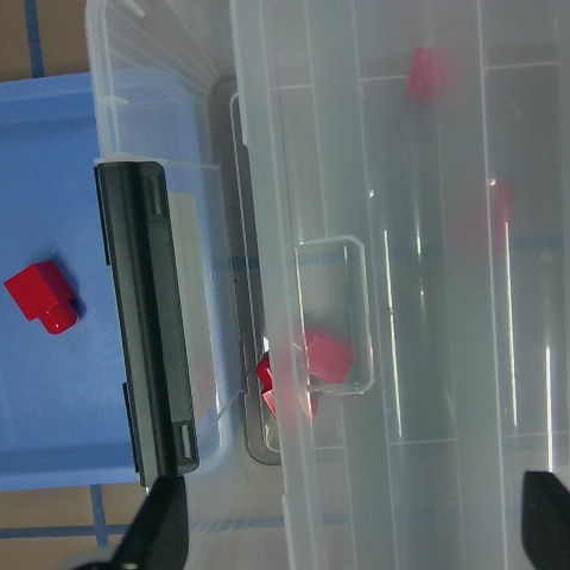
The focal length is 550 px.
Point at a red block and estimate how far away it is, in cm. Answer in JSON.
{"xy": [39, 290], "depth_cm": 44.2}
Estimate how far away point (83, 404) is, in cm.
48.4
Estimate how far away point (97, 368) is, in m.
0.479
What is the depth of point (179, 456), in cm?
31.0
